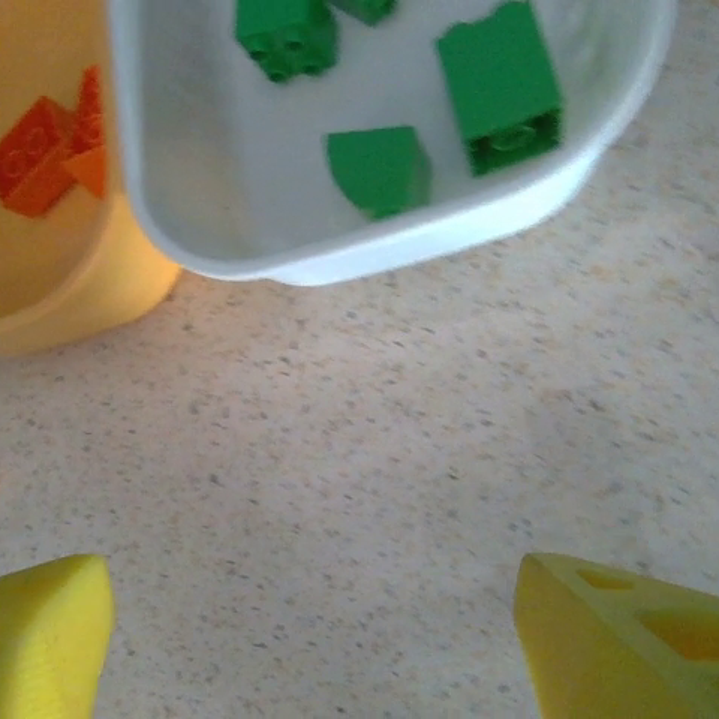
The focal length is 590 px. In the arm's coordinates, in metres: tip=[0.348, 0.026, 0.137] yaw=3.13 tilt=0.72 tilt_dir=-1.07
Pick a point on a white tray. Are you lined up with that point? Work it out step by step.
White tray: pixel (232, 190)
Where the gripper would land if it went straight down: (452, 514)
Gap right in the image: about -0.082 m
Gap up in the image: about 0.131 m
Image right, in the arm's axes = (cos(yaw), sin(yaw)) = (cos(3.13), sin(3.13)) = (-1.000, 0.012)
Image up, in the arm's axes = (-sin(yaw), cos(yaw)) = (-0.012, -1.000)
Move = gap right * image right + gap up * image up = -0.082 * (-1.000, 0.012) + 0.131 * (-0.012, -1.000) = (0.080, -0.132) m
Goal = tip + move = (0.348, 0.026) + (0.080, -0.132) = (0.428, -0.106) m
Distance to move = sqrt(0.080^2 + (-0.132)^2) = 0.154 m
Lined up (within 0.02 m)? 0.154 >= 0.02, so no
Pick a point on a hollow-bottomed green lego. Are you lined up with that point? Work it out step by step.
Hollow-bottomed green lego: pixel (496, 60)
Where the gripper would land if it went straight down: (452, 514)
Gap right in the image: about 0.027 m
Gap up in the image: about 0.142 m
Image right, in the arm's axes = (cos(yaw), sin(yaw)) = (cos(3.13), sin(3.13)) = (-1.000, 0.012)
Image up, in the arm's axes = (-sin(yaw), cos(yaw)) = (-0.012, -1.000)
Move = gap right * image right + gap up * image up = 0.027 * (-1.000, 0.012) + 0.142 * (-0.012, -1.000) = (-0.029, -0.142) m
Goal = tip + move = (0.348, 0.026) + (-0.029, -0.142) = (0.319, -0.116) m
Distance to move = sqrt((-0.029)^2 + (-0.142)^2) = 0.145 m
Lined up (within 0.02 m)? 0.145 >= 0.02, so no
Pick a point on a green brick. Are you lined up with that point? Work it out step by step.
Green brick: pixel (379, 165)
Where the gripper would land if it went straight down: (452, 514)
Gap right in the image: about -0.011 m
Gap up in the image: about 0.116 m
Image right, in the arm's axes = (cos(yaw), sin(yaw)) = (cos(3.13), sin(3.13)) = (-1.000, 0.012)
Image up, in the arm's axes = (-sin(yaw), cos(yaw)) = (-0.012, -1.000)
Move = gap right * image right + gap up * image up = -0.011 * (-1.000, 0.012) + 0.116 * (-0.012, -1.000) = (0.010, -0.116) m
Goal = tip + move = (0.348, 0.026) + (0.010, -0.116) = (0.358, -0.090) m
Distance to move = sqrt(0.010^2 + (-0.116)^2) = 0.116 m
Lined up (within 0.02 m)? 0.116 >= 0.02, so no
